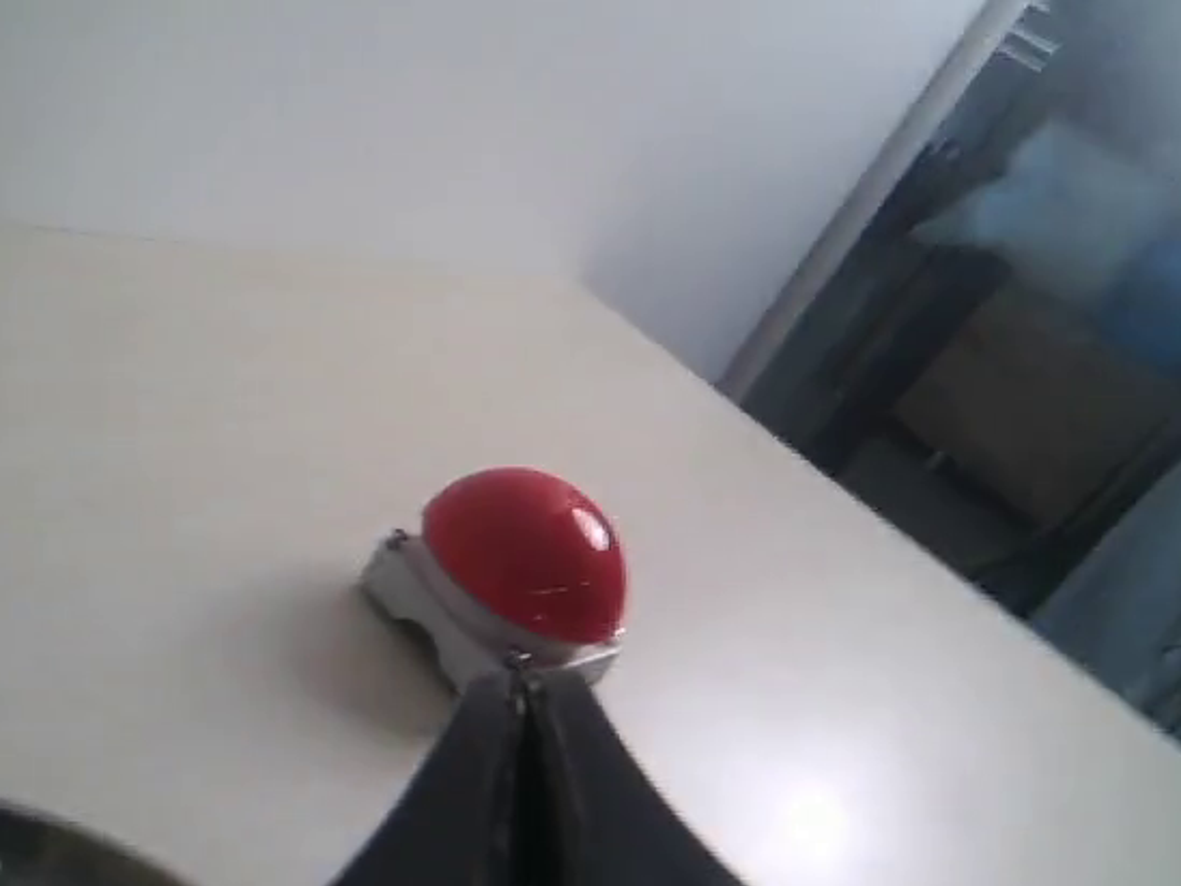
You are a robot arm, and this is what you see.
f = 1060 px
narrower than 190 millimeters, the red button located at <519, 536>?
yep

